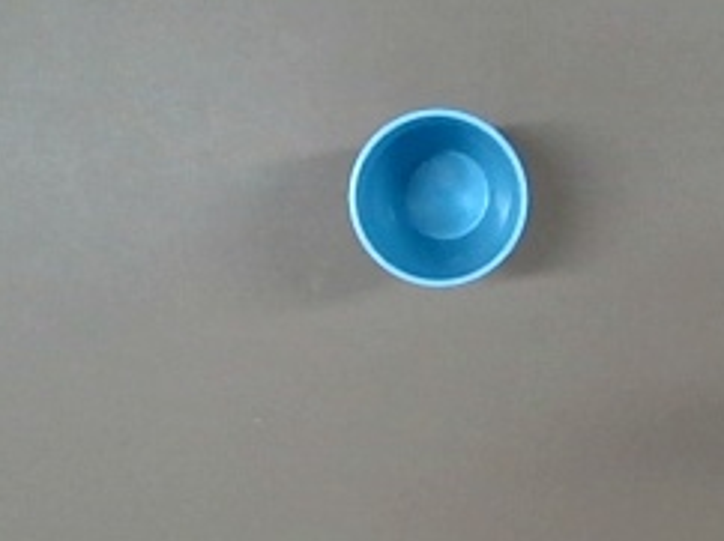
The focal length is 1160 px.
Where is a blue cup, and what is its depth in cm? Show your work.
Location: (438, 195)
Edges: (351, 198), (528, 198)
Apparent span = 528 - 351 = 177 px
Real span ≈ 8.5 cm
Distance = focal length · real span / apparent span = 1160 · 8.5 / 177 = 55.7 cm
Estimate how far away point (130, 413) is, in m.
0.623
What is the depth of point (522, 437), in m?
0.627
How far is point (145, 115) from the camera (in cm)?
60.5
